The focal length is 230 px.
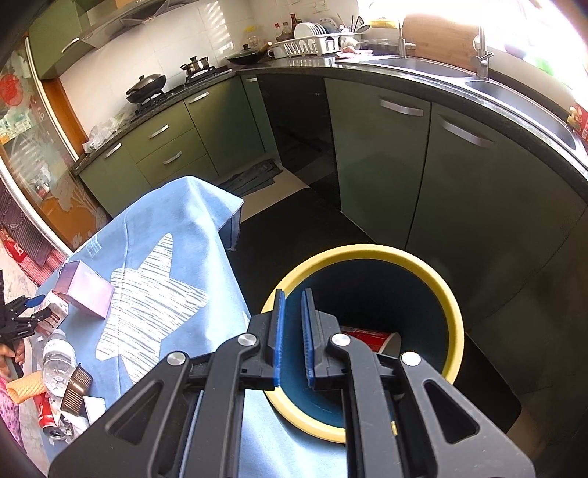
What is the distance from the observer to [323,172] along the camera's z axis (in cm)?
105.0

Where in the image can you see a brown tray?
[75,384]

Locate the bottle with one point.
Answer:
[55, 360]

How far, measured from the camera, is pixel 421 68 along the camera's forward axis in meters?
0.57

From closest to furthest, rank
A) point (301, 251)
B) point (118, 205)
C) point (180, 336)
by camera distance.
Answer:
point (180, 336), point (301, 251), point (118, 205)

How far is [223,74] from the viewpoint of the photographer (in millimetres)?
1126

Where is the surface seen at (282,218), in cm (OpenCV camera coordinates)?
(-5.3, -12.4, 127.9)

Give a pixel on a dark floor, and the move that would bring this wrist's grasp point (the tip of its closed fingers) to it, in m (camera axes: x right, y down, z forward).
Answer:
(294, 227), offset (0.014, -0.106, 1.084)

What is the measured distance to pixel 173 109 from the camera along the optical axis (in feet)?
3.64

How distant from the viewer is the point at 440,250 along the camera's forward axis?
1.957 ft

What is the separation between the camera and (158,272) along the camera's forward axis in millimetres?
269

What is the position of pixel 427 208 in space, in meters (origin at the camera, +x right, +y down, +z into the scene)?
(0.394, -0.094, 0.568)

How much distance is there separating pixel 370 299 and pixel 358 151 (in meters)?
0.57

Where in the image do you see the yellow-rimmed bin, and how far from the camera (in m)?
[449, 297], 0.207 m

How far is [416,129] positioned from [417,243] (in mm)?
396

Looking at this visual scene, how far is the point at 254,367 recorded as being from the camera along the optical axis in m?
0.07

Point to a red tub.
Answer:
(364, 336)

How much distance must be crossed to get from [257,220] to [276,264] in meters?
0.36

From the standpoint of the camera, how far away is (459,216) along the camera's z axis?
465mm

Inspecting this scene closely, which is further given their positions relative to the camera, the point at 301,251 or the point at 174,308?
the point at 301,251

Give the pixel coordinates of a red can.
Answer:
[46, 412]

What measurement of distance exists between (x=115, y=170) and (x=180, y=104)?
61.6cm

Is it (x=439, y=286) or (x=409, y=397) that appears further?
(x=439, y=286)
